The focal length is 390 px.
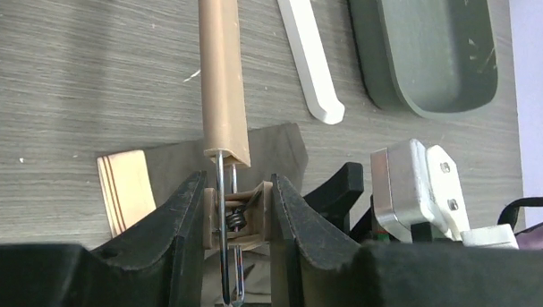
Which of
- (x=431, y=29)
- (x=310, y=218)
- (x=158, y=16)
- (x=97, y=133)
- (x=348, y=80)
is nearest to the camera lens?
(x=310, y=218)

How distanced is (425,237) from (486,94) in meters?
0.490

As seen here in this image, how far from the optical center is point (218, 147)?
0.438ft

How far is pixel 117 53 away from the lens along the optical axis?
31.3 centimetres

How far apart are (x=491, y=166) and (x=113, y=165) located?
0.633 meters

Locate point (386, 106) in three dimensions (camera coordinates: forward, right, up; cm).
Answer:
(48.7, 14.1, 5.9)

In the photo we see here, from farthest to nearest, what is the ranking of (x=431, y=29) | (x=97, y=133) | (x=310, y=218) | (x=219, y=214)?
(x=431, y=29) > (x=97, y=133) > (x=219, y=214) > (x=310, y=218)

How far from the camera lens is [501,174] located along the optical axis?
705 mm

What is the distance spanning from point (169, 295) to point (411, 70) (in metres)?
0.555

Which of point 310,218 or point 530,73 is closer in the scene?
point 310,218

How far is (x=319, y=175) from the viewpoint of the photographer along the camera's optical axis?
1.451 ft

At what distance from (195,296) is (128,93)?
0.804 ft

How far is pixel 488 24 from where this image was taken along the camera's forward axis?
587 mm

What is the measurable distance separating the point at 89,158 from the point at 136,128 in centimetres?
4.6

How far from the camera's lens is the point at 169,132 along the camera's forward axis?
13.26 inches

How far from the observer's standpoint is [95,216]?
11.60 inches

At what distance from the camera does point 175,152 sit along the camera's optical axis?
1.111 feet

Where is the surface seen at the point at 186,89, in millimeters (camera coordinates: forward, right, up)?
(349, -79, 58)

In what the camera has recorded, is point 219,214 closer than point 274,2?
Yes

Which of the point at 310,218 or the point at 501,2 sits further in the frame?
the point at 501,2

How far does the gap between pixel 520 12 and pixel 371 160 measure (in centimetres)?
82.4

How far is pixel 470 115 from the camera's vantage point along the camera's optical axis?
0.551 metres

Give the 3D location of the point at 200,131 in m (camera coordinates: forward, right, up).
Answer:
(0.356, -0.066, 0.021)
